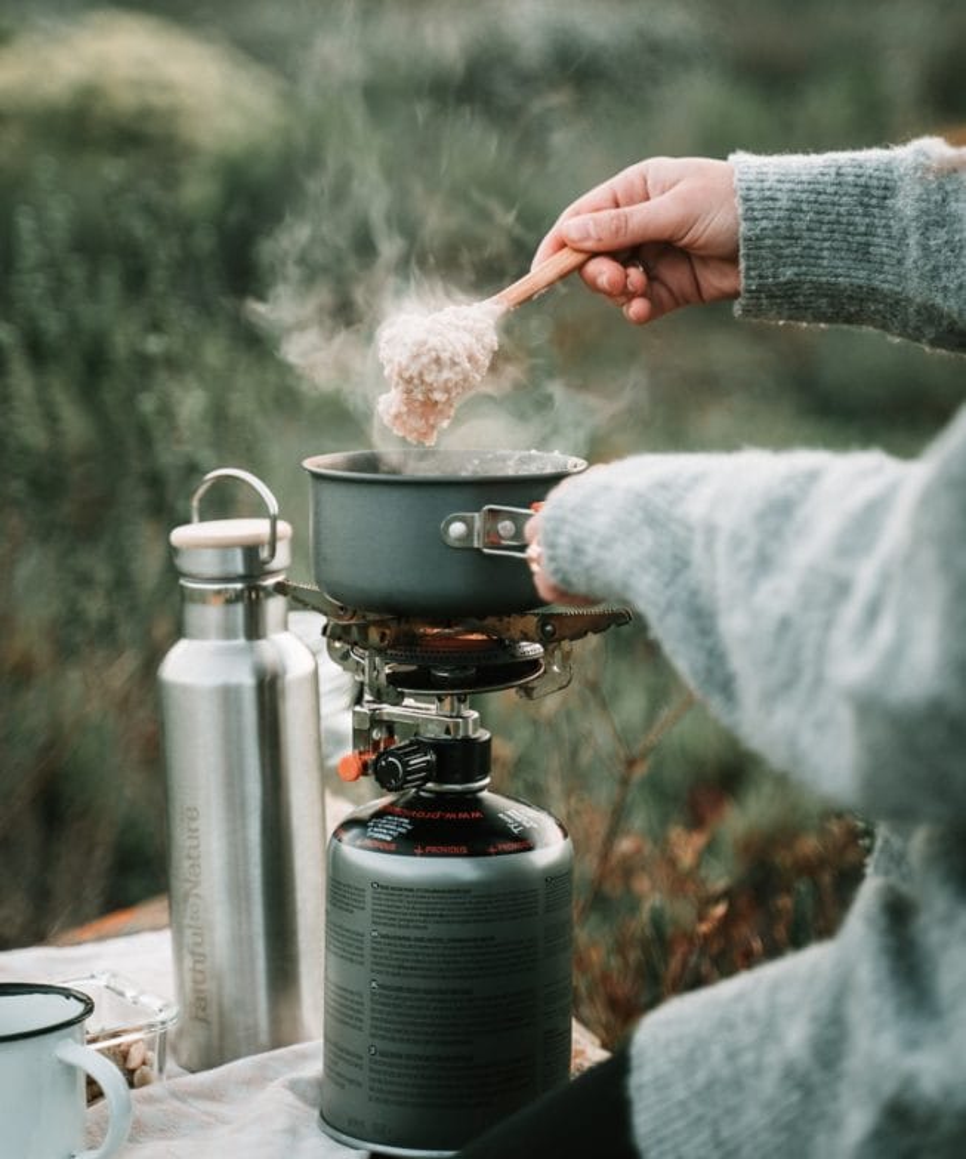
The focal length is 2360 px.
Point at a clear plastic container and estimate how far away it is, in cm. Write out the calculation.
Position in the image: (126, 1028)
Edge pixels: (102, 974), (151, 1082)
Span in the image = √((151 - 102)² + (1082 - 974)²) = 119 px
Physical span ≈ 5.4 cm
Distance = focal length × physical span / span in the image = 2360 × 5.4 / 119 = 107.1 cm
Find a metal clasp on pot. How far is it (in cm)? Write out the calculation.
Position in the image: (488, 530)
Edge pixels: (440, 529), (522, 530)
Span in the image = √((522 - 440)² + (530 - 529)²) = 82 px
Physical span ≈ 3.5 cm
Distance = focal length × physical span / span in the image = 2360 × 3.5 / 82 = 100.7 cm
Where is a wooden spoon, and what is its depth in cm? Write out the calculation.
Position in the image: (542, 277)
Edge pixels: (491, 301), (590, 253)
Span in the image = √((590 - 491)² + (301 - 253)²) = 110 px
Physical span ≈ 5.2 cm
Distance = focal length × physical span / span in the image = 2360 × 5.2 / 110 = 111.6 cm
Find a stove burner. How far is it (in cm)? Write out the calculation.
Position in the image: (456, 646)
Edge pixels: (278, 589), (627, 622)
Span in the image = √((627 - 278)² + (622 - 589)²) = 351 px
Physical span ≈ 15.5 cm
Distance = focal length × physical span / span in the image = 2360 × 15.5 / 351 = 104.2 cm
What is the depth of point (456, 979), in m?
1.01
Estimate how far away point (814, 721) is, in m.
0.79
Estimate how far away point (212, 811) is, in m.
1.10
